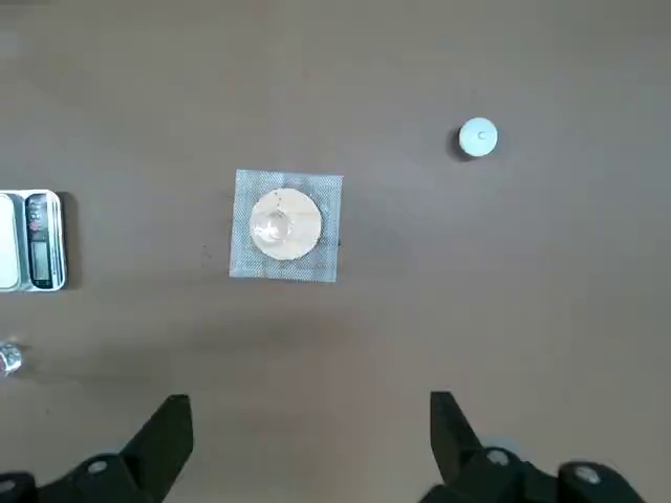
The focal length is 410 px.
<question>Which side edge of the image is the balance located at (31,215) not close to, right or left?</question>
<answer>right</answer>
<question>When passing the balance located at (31,215) over to the pale round disc located at (285,220), does the object travel rightward in the photo?</question>
<answer>yes</answer>
